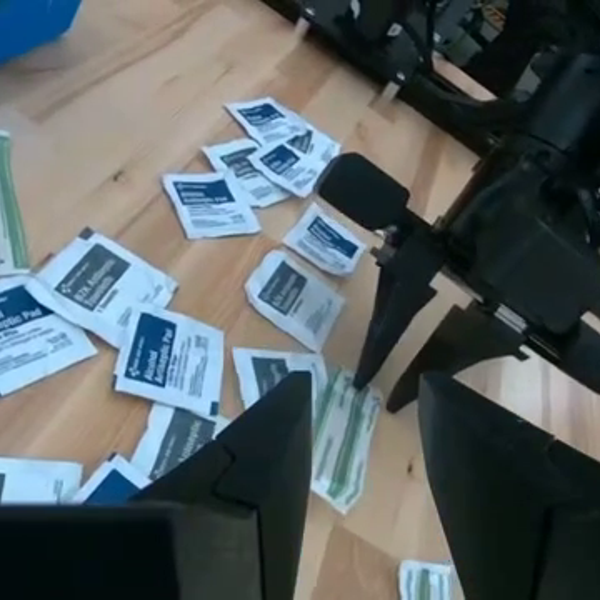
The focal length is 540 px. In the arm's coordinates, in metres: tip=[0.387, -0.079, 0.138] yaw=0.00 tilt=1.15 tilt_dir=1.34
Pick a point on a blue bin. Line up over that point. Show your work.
Blue bin: pixel (25, 24)
Where the gripper would land: (177, 587)
Gap right in the image ≈ -0.151 m
Gap up in the image ≈ 0.265 m
Image right, in the arm's axes = (cos(yaw), sin(yaw)) = (cos(0.00), sin(0.00)) = (1.000, 0.000)
Image up, in the arm's axes = (-sin(yaw), cos(yaw)) = (0.000, 1.000)
Move = gap right * image right + gap up * image up = -0.151 * (1.000, 0.000) + 0.265 * (0.000, 1.000) = (-0.151, 0.265) m
Target = tip + move = (0.387, -0.079) + (-0.151, 0.265) = (0.236, 0.186) m
Length of the move = sqrt((-0.151)^2 + 0.265^2) = 0.305 m
Lined up already (within 0.02 m)? 0.305 >= 0.02, so no
